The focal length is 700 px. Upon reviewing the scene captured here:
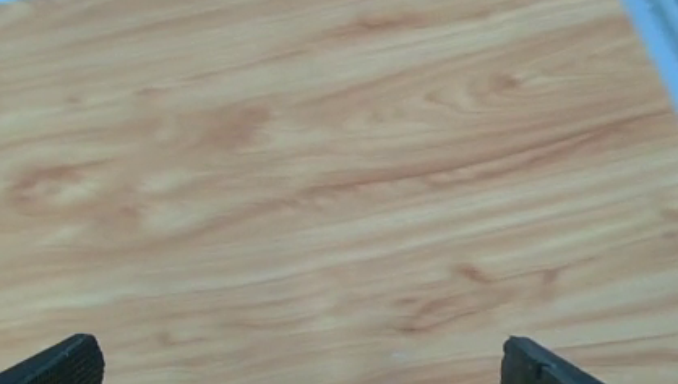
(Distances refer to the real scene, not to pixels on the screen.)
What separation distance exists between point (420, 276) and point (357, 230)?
4.2cm

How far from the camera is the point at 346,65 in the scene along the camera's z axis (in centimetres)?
42.9

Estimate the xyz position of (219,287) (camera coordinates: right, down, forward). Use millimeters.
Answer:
(-62, 50, 362)

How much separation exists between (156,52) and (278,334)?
0.203 metres

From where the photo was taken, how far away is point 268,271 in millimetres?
364

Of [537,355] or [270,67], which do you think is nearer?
[537,355]

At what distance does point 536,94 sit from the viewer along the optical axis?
40.9cm

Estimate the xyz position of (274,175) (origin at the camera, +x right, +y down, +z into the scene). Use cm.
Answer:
(-3.6, -0.8, 39.3)

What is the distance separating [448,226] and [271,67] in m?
0.148

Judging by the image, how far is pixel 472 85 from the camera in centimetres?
41.6

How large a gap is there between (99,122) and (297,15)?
139 mm

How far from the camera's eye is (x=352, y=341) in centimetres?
34.3

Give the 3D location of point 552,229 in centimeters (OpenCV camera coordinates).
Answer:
(11.1, 2.0, 36.7)

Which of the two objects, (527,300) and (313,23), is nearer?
(527,300)

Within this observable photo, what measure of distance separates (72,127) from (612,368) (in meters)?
0.328

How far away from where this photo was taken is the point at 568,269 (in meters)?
0.355

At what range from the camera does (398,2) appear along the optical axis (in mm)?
450

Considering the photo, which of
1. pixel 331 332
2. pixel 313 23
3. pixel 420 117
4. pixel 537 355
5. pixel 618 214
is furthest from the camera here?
pixel 313 23

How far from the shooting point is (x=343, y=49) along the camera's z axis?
434mm

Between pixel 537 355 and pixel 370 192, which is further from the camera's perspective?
pixel 370 192

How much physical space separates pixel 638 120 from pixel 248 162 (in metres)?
0.219

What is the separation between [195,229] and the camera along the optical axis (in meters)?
0.379

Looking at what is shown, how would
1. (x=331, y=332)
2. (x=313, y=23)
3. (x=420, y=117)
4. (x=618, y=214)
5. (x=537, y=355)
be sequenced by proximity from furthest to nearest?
1. (x=313, y=23)
2. (x=420, y=117)
3. (x=618, y=214)
4. (x=331, y=332)
5. (x=537, y=355)
